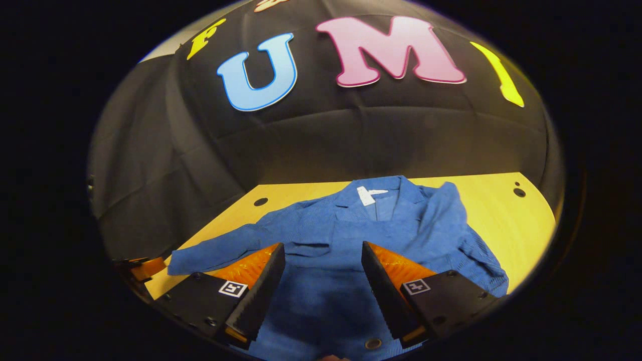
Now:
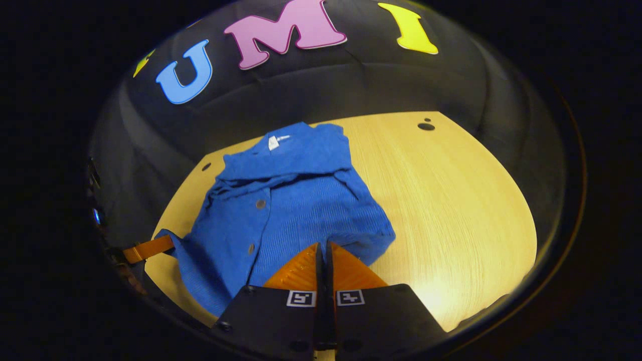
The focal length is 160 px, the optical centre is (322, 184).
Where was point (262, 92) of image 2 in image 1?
[362, 123]
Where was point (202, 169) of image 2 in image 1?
[255, 203]
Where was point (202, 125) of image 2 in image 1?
[265, 147]
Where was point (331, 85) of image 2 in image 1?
[442, 133]
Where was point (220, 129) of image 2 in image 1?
[289, 158]
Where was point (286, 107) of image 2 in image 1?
[386, 150]
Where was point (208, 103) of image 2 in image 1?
[282, 120]
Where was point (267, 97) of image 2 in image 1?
[366, 131]
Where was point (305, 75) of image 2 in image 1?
[419, 114]
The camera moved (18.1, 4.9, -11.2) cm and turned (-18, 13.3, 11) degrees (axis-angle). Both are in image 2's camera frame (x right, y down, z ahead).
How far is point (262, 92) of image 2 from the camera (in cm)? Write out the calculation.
Same point in image 1: (362, 123)
Lens distortion: too large to triangulate
Depth by eye ≈ 44.4 cm
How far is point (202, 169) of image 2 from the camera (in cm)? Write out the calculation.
Same point in image 1: (255, 203)
Lens distortion: too large to triangulate
Depth by eye ≈ 56.7 cm
